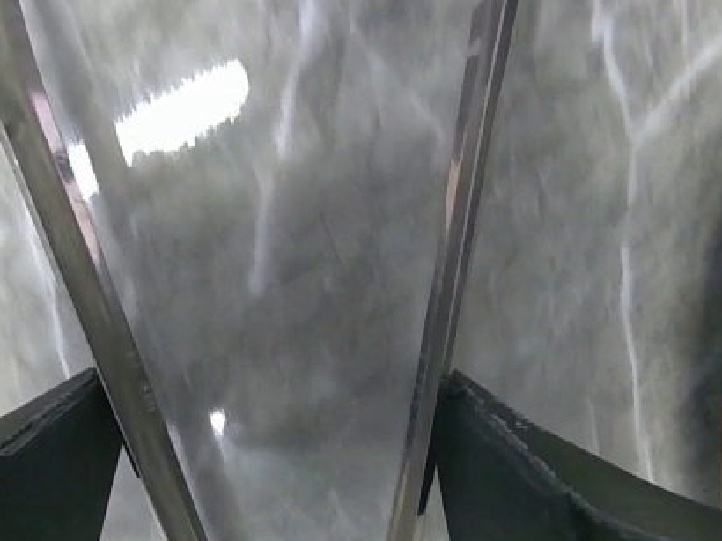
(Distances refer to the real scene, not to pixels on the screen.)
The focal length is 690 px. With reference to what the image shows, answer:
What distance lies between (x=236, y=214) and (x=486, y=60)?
0.190ft

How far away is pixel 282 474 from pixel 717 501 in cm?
10.3

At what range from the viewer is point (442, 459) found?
0.453 feet

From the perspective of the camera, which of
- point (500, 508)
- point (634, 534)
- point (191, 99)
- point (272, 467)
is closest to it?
point (634, 534)

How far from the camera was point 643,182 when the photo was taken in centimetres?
14.6

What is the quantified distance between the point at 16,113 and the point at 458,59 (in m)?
0.09

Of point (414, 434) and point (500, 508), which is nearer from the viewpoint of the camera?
point (500, 508)

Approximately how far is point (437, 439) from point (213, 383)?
5.0 cm

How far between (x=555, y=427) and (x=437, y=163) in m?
0.07

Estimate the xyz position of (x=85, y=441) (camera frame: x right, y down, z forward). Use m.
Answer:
(-0.049, 0.030, 0.117)

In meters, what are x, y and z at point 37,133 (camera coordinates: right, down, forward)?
(-0.065, -0.028, 0.134)

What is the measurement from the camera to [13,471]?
0.09m

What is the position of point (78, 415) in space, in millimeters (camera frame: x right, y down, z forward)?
(-49, 25, 114)

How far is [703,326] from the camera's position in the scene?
0.509ft

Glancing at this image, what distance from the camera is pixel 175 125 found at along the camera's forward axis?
136 millimetres

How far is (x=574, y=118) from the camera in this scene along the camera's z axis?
14.2cm

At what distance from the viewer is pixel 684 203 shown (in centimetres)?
14.8

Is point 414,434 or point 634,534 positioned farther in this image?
point 414,434

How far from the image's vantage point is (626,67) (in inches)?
5.52

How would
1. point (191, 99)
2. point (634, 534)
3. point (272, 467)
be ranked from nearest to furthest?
1. point (634, 534)
2. point (191, 99)
3. point (272, 467)

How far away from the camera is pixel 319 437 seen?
156mm

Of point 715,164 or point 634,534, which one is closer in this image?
point 634,534

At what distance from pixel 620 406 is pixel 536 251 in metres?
0.04
